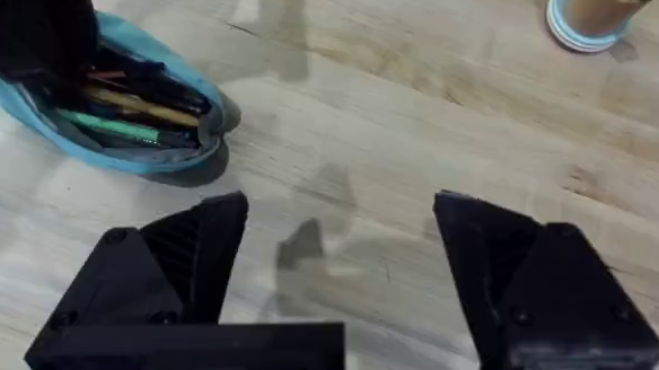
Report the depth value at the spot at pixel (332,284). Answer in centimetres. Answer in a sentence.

Measured from the camera, the spot at pixel (332,284) is 38.3 cm away.

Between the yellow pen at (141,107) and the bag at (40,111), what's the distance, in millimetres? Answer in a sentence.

A string stretched from the yellow pen at (141,107) to the bag at (40,111) would measure 77 mm.

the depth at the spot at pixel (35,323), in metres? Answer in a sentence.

The distance from the camera to the spot at pixel (35,323) is 0.379 m.

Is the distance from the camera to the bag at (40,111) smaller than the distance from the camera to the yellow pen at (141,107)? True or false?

true

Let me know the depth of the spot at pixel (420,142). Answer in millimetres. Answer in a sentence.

The spot at pixel (420,142) lies at roughly 401 mm from the camera.

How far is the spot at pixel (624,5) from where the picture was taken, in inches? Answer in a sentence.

The distance between the lens and the spot at pixel (624,5) is 13.5 in.

